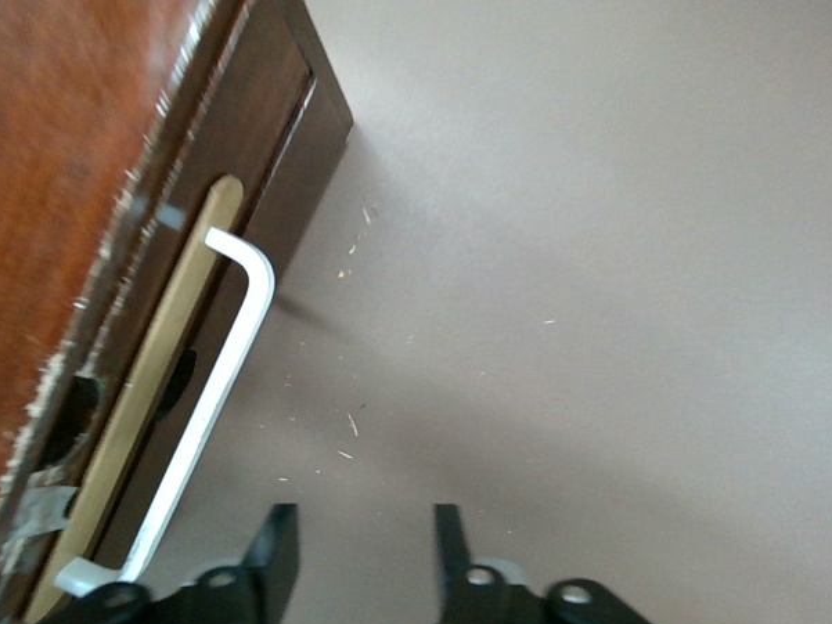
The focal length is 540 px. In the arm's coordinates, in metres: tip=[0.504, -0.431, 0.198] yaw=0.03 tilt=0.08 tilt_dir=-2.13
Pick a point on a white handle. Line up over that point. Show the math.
White handle: at (80, 574)
Where the gripper would land: (395, 381)
Offset right in the picture ~ -0.122 m
Offset up in the picture ~ -0.041 m
Picture right, in the arm's axes = (cos(yaw), sin(yaw)) = (cos(0.03), sin(0.03)) = (1.000, 0.030)
Picture up, in the arm's axes = (-sin(yaw), cos(yaw)) = (-0.030, 1.000)
Move = offset right * picture right + offset up * picture up = -0.122 * (1.000, 0.030) + (-0.041) * (-0.030, 1.000) = (-0.121, -0.045) m
Goal = tip + move = (0.504, -0.431) + (-0.121, -0.045) = (0.383, -0.476) m
Distance to move = sqrt((-0.121)**2 + (-0.045)**2) = 0.129 m
Lined up to begin with (within 0.02 m)? 0.129 >= 0.02, so no
